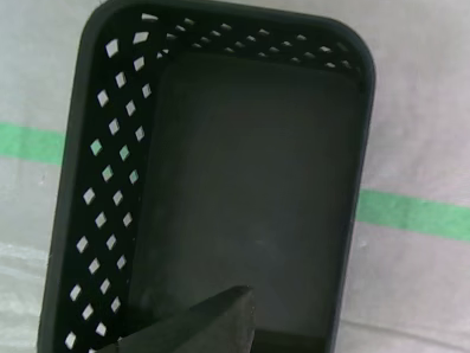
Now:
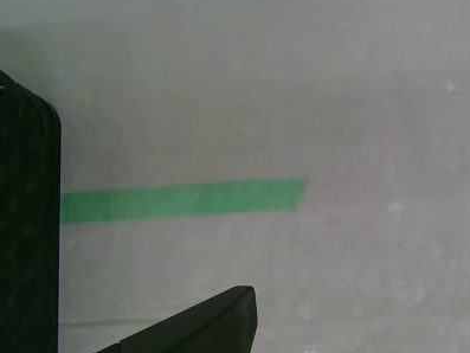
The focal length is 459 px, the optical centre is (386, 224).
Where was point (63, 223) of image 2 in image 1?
[358, 219]
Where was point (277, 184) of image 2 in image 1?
out of view
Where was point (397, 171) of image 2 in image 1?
out of view
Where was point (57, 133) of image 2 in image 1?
[370, 124]
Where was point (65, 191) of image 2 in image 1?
[365, 186]
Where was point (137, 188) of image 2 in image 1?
[440, 203]
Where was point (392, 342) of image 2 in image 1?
out of view
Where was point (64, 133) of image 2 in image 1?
[373, 123]
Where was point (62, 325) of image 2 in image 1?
[342, 321]
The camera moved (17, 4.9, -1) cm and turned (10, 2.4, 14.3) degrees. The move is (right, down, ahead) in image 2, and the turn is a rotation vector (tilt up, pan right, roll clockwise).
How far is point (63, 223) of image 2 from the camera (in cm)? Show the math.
Same point in image 1: (358, 219)
Lens distortion: too large to triangulate
Estimated depth ≈ 26.8 cm
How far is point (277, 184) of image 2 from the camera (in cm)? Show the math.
Same point in image 1: out of view, so can't triangulate
Estimated depth ≈ 27.1 cm
